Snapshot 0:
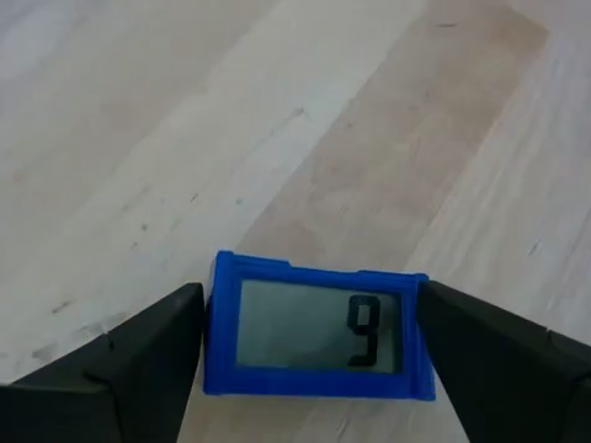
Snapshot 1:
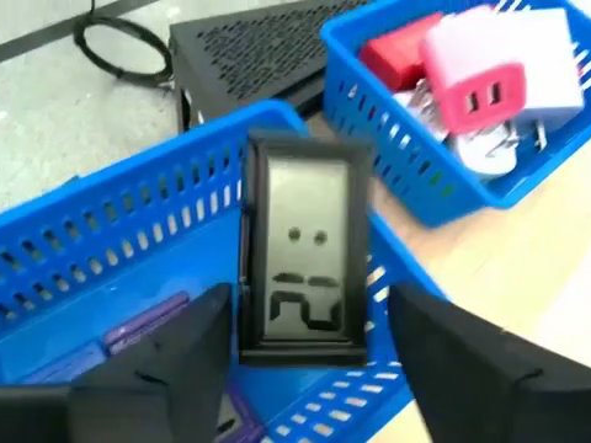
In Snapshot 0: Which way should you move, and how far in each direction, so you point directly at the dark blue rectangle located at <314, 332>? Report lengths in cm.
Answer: Right: 0.1cm, down: 0.8cm.
